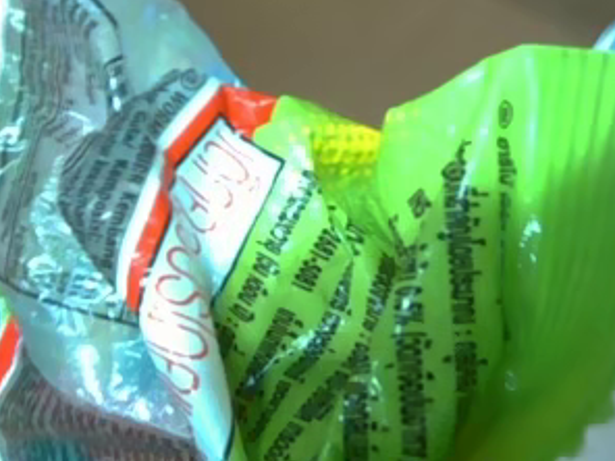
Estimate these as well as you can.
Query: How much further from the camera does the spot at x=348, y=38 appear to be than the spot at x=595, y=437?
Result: 123 mm
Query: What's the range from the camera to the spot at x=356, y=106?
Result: 489 mm
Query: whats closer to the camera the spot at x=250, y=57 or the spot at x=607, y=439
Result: the spot at x=607, y=439
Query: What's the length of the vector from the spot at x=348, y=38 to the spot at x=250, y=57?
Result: 76 mm
